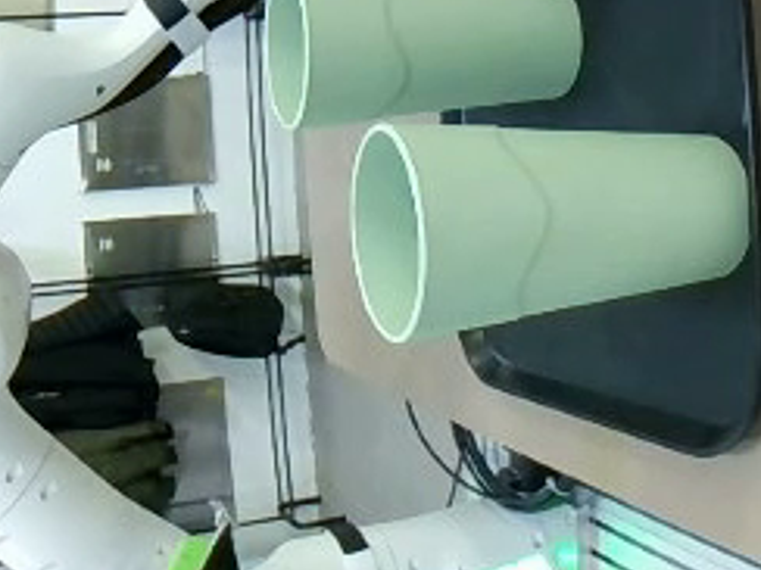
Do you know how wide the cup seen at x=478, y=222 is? 7.1 cm
